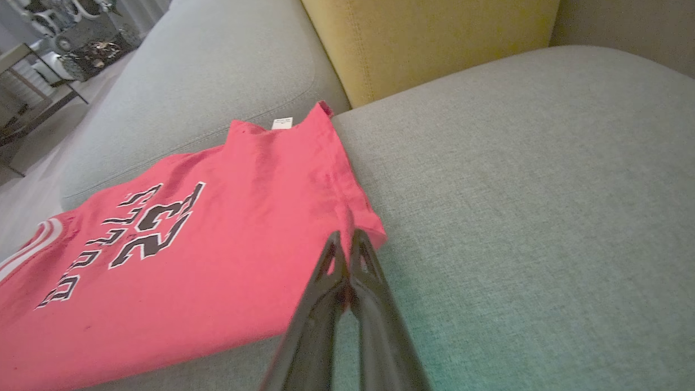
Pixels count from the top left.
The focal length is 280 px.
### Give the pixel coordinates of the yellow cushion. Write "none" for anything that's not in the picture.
x=423, y=36

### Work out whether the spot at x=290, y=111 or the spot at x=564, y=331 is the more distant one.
the spot at x=290, y=111

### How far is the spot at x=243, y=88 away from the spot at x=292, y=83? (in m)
0.083 m

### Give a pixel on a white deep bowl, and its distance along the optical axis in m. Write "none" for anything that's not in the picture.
none

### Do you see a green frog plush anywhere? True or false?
false

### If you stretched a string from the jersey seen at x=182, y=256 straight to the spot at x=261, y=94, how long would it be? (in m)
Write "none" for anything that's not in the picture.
0.341 m

